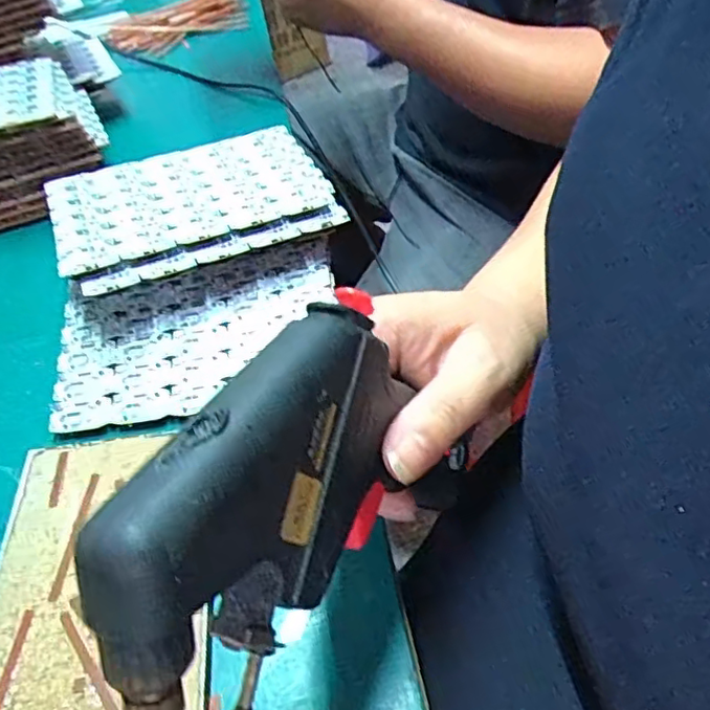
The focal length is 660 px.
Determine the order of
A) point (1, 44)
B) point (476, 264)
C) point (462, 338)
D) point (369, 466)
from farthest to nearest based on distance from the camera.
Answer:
point (476, 264) → point (1, 44) → point (462, 338) → point (369, 466)

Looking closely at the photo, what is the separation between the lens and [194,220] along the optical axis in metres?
0.371

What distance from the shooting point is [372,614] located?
264 millimetres

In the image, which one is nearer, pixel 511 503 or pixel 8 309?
pixel 511 503

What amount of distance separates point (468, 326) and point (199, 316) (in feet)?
0.585

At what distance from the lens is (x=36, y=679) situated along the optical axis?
9.53 inches

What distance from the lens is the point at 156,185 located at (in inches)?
15.87

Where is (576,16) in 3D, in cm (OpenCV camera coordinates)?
(17.3, -26.5, 51.7)

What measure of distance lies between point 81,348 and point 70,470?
7.9 centimetres

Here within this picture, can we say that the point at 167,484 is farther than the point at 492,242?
No

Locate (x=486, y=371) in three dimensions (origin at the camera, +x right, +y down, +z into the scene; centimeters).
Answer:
(4.5, 0.6, 22.7)

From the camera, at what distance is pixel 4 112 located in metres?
0.453

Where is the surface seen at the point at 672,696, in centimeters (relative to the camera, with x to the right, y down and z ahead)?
(9.4, 10.1, 19.4)

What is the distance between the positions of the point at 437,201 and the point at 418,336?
0.512 metres

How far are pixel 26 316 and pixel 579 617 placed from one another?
0.347 metres

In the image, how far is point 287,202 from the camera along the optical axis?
0.382 m

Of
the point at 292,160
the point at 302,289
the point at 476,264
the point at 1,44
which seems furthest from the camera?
the point at 476,264

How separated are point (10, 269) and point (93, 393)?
0.163 m

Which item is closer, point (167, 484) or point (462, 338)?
point (167, 484)

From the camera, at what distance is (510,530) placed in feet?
0.818

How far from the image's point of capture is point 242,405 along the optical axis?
0.158 metres

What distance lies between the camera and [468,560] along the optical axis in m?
0.265

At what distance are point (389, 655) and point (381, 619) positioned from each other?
0.54 inches
